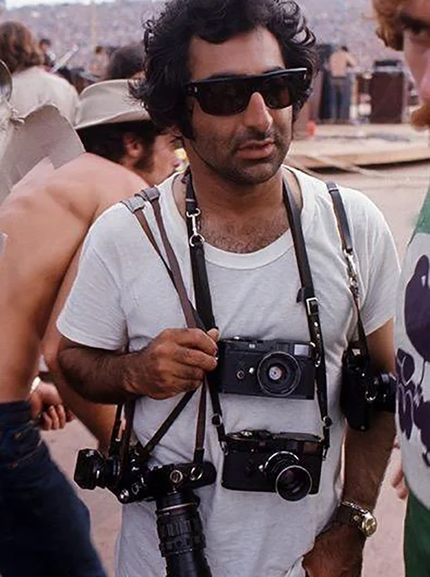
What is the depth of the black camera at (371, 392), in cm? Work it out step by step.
Endpoints: (357, 344), (355, 429)
Actual span: about 16.6 cm
Span in pixels = sqrt((357 - 355)^2 + (429 - 344)^2) = 85 px
Focal length: about 920 px
Depth = focal length * actual span / span in pixels = 920 * 16.6 / 85 = 179.7 cm
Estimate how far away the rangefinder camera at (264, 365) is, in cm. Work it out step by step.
Endpoints: (216, 366), (315, 372)
Actual span: about 18.0 cm
Span in pixels = sqrt((315 - 216)^2 + (372 - 366)^2) = 99 px
Depth = focal length * actual span / span in pixels = 920 * 18.0 / 99 = 167.3 cm
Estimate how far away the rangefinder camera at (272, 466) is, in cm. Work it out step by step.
Endpoints: (222, 466), (321, 466)
Actual span: about 18.3 cm
Span in pixels = 321 - 222 = 99 px
Depth = focal length * actual span / span in pixels = 920 * 18.3 / 99 = 170.1 cm
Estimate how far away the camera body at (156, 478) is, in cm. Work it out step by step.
Endpoints: (74, 470), (214, 483)
Actual span: about 26.9 cm
Span in pixels = sqrt((214 - 74)^2 + (483 - 470)^2) = 141 px
Depth = focal length * actual span / span in pixels = 920 * 26.9 / 141 = 175.5 cm
